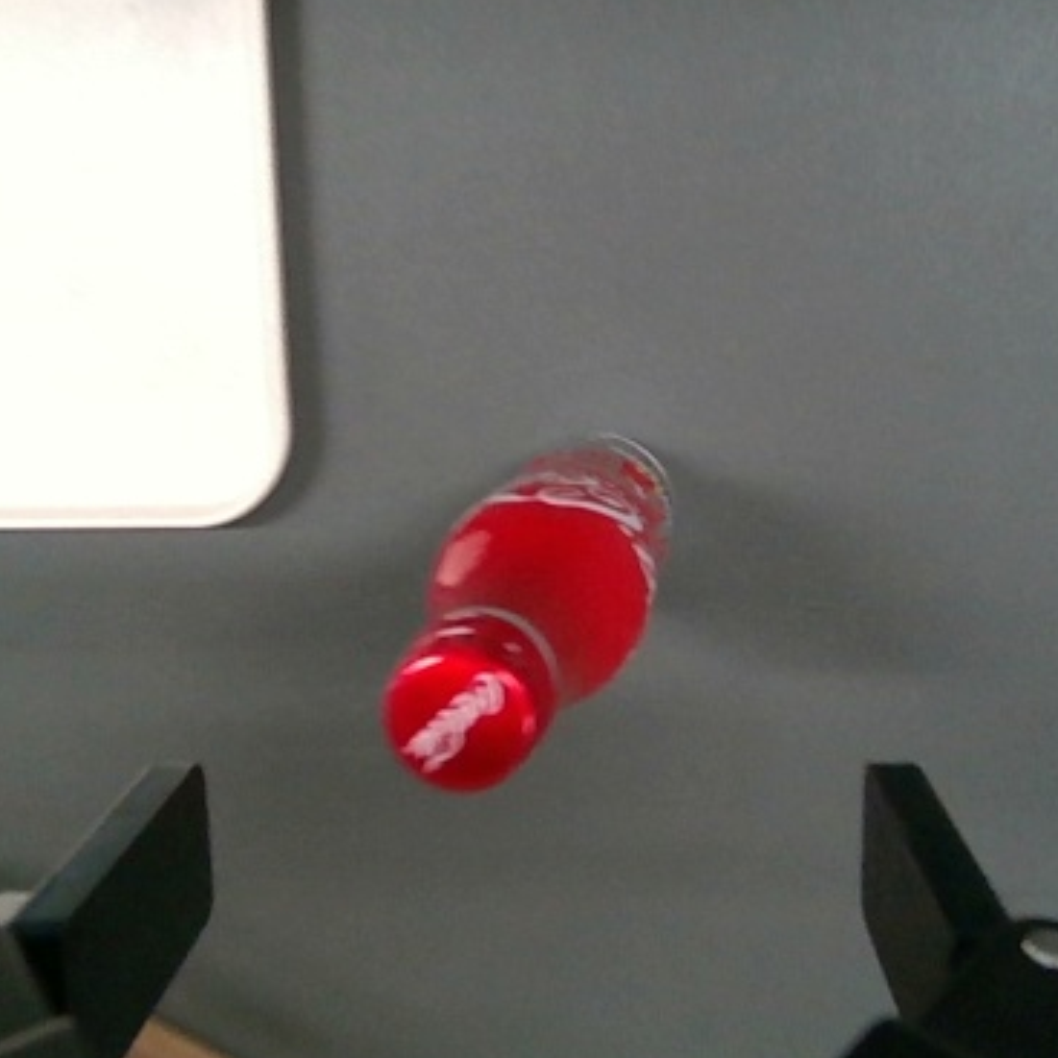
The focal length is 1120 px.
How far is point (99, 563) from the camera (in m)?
0.381
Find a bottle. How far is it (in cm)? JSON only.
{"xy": [543, 575], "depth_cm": 22.3}
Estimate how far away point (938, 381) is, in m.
0.349
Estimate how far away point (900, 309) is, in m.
0.348
